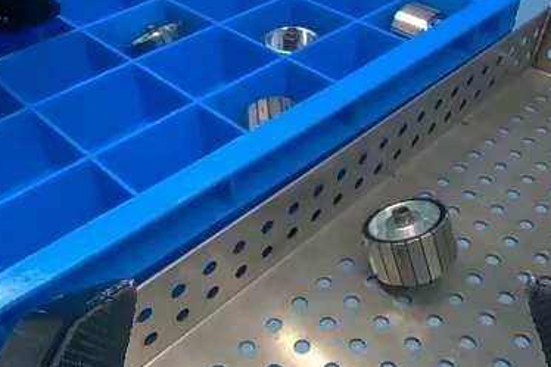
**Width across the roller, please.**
My estimate is 0.036 meters.

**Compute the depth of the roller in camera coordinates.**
Its depth is about 0.234 meters.

